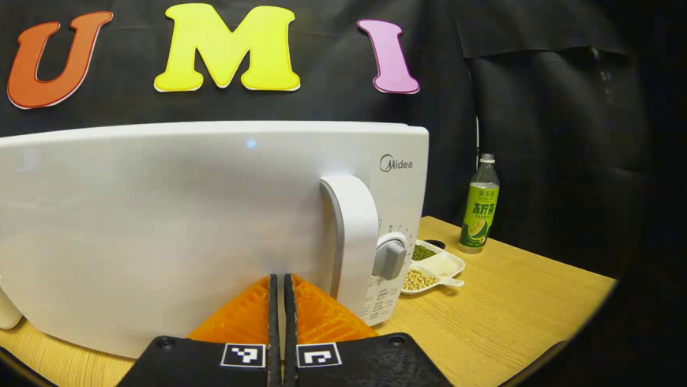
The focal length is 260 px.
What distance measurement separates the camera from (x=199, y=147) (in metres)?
0.104

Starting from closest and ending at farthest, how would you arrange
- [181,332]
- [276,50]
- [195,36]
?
[181,332]
[195,36]
[276,50]

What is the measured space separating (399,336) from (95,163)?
6.28 inches

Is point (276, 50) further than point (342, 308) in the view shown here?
Yes

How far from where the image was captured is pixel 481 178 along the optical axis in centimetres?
41.0

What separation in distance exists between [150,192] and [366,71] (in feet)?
2.140

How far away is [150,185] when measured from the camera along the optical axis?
96mm

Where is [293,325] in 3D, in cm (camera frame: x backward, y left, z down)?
(-9.3, 1.7, 6.5)

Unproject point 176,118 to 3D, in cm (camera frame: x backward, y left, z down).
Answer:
(-42.2, 34.5, -17.6)

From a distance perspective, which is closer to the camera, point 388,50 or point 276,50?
point 276,50

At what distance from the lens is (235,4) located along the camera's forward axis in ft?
1.379

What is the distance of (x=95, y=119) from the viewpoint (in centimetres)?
31.2

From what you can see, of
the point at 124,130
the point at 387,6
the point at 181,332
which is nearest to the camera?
the point at 124,130

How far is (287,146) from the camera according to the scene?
0.127m

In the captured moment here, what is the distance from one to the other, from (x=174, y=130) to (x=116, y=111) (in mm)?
481

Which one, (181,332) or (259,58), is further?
(259,58)

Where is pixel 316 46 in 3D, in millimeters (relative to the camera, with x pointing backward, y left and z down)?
(-549, 50, -427)

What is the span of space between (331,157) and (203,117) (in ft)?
1.488

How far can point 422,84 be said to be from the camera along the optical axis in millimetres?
697

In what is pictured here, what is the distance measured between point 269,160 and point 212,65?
0.498 metres

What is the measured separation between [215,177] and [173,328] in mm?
130

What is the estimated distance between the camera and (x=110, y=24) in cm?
25.6

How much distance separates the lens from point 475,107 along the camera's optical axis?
828 millimetres
